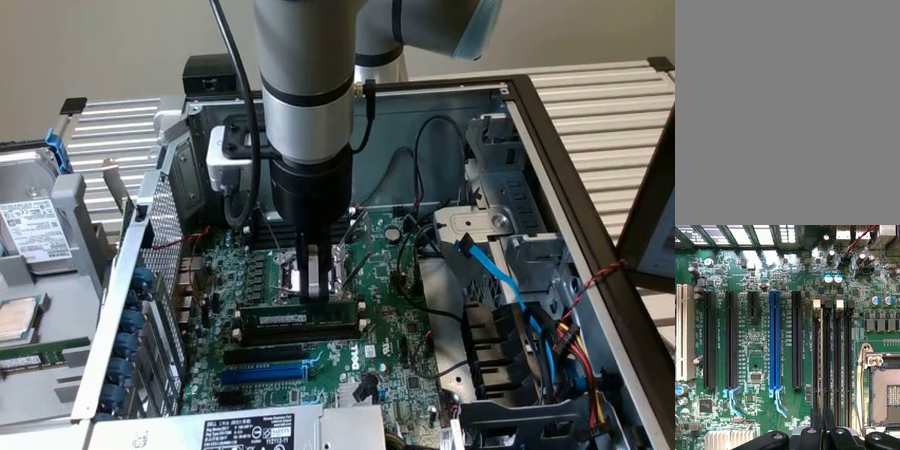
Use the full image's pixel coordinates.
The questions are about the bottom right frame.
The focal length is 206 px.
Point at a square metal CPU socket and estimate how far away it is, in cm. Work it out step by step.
Position in the image: (895, 391)
Endpoints: (895, 352), (895, 431)
Span in the image = 431 - 352 = 79 px
Real span ≈ 7.7 cm
Distance from the camera = focal length · real span / span in the image = 206 · 7.7 / 79 = 20.1 cm
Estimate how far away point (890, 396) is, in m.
0.199
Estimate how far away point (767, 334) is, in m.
0.198
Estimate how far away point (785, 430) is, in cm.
19.7
